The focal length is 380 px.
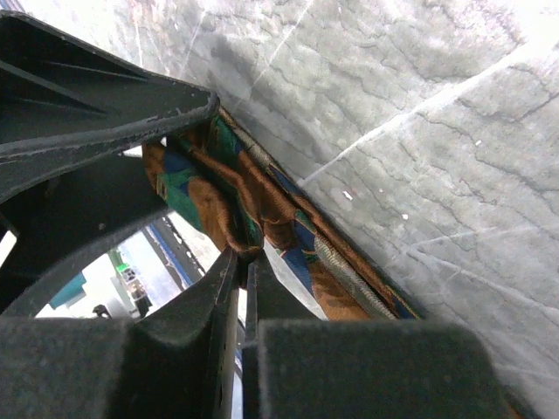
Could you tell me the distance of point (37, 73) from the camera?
0.442 feet

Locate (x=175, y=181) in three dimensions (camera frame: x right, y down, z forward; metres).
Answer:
(-0.041, -0.011, 0.147)

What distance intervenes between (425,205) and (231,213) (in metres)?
0.067

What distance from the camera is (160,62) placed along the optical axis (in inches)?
7.84

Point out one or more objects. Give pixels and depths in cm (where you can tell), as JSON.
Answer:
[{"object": "table", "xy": [555, 26], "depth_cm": 6.6}, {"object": "tie", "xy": [231, 185]}]

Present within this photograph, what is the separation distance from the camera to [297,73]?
0.393ft

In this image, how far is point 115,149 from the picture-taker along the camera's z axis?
0.127m

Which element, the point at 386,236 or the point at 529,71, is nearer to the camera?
the point at 529,71

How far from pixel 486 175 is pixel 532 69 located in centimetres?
2.4

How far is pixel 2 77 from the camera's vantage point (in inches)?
4.79

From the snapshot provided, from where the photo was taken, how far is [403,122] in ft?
0.321

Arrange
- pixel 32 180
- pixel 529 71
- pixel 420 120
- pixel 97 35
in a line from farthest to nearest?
pixel 97 35
pixel 32 180
pixel 420 120
pixel 529 71

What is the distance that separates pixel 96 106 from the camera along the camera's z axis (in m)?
0.127

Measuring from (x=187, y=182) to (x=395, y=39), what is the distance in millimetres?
90

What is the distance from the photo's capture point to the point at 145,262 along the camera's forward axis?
576 mm

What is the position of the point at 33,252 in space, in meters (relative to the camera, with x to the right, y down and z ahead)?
(-0.103, 0.018, 0.152)

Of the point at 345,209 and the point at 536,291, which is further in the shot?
the point at 345,209

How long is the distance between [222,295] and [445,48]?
0.245ft
